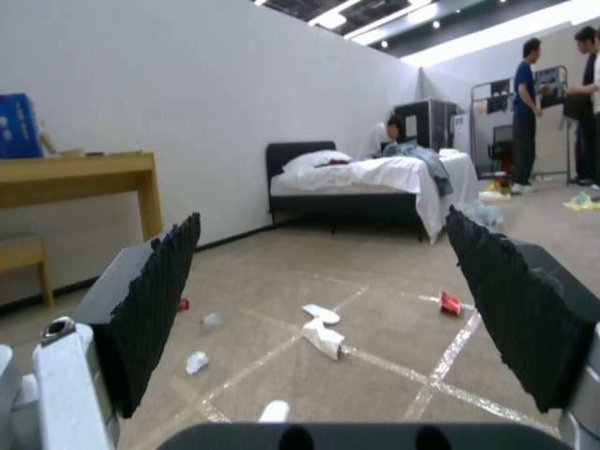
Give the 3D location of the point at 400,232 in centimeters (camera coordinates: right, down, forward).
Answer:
(97.5, 6.6, 299.8)

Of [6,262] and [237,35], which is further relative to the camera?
[237,35]

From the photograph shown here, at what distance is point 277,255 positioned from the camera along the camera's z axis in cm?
278.7

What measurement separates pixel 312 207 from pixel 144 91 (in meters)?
1.89

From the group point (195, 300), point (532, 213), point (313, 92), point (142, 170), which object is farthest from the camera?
point (313, 92)

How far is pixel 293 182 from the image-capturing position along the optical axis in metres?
3.61

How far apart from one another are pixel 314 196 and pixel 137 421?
8.512ft

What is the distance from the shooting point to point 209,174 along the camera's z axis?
10.724 feet

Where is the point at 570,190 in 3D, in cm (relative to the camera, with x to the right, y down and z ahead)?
(359.9, -33.4, 405.1)

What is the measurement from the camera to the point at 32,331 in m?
1.79

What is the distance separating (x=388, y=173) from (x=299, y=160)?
4.702ft

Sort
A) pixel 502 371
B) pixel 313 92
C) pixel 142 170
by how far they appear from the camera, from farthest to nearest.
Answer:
1. pixel 313 92
2. pixel 142 170
3. pixel 502 371

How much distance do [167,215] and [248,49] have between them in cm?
181.5

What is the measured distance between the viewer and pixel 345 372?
1.14 m

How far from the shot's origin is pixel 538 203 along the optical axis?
3.56m

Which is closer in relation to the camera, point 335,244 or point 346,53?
point 335,244

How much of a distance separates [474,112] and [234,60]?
4566mm

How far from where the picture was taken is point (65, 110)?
2.36 meters

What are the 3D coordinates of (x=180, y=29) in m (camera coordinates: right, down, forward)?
(-1.214, -1.466, 3.040)

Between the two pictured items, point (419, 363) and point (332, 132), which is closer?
point (419, 363)

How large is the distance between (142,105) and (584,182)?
5.72 m

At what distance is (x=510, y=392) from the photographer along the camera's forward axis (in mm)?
946

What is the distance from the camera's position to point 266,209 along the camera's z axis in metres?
3.85
